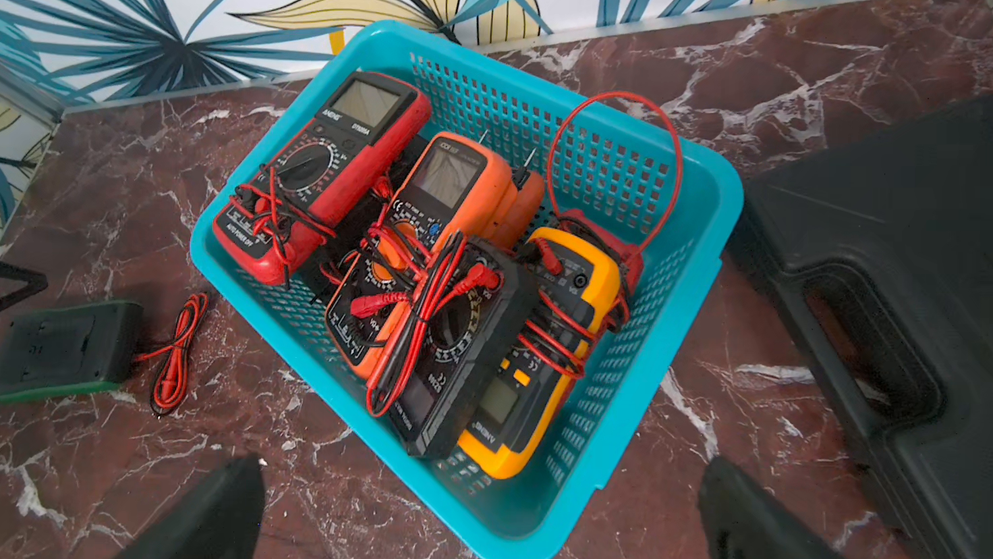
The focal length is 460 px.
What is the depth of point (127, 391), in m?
0.456
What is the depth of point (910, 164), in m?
0.303
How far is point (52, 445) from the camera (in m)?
0.451
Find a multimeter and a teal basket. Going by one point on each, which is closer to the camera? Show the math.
Multimeter: pixel (283, 213), depth ≈ 32.4 cm
Teal basket: pixel (513, 519), depth ≈ 25.9 cm
Depths: 25.9 < 32.4
Answer: teal basket
